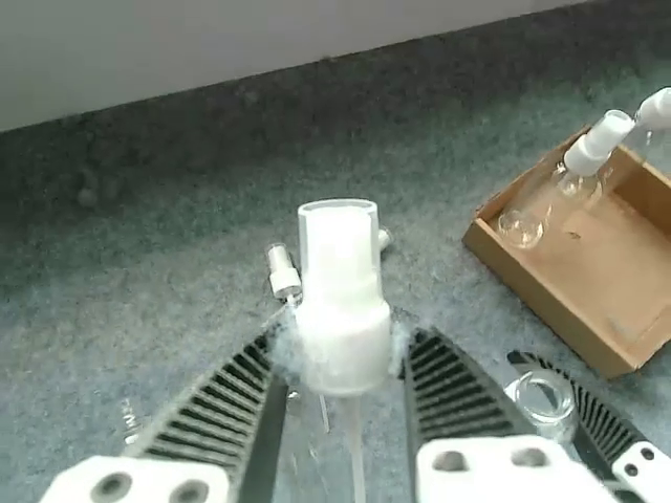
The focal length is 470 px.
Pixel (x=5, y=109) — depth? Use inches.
roughly 16.3 in

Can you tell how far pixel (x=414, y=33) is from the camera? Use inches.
roughly 19.1 in

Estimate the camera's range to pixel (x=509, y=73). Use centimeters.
roughly 47.2 cm

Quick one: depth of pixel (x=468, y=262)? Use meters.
roughly 0.393 m

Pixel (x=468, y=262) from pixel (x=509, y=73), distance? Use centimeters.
roughly 21.1 cm

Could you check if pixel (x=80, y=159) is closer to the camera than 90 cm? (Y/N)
Y

